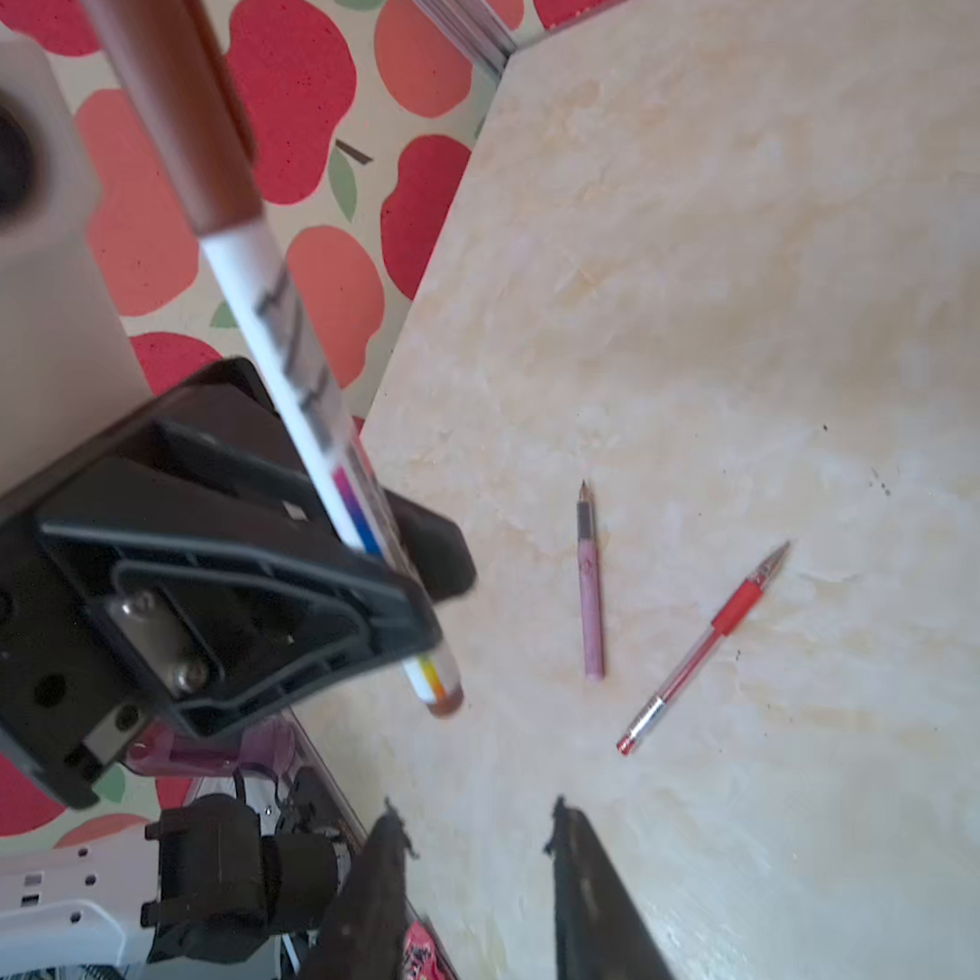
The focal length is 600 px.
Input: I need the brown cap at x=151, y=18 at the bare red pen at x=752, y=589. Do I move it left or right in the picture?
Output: right
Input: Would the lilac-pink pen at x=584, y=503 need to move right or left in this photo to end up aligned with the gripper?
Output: left
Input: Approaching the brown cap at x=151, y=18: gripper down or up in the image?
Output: up
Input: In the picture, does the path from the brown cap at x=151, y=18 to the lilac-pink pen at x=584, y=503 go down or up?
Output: down
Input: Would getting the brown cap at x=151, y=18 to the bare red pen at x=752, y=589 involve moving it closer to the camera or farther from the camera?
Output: farther
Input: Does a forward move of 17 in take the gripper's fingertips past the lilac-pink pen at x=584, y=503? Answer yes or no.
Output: Yes.
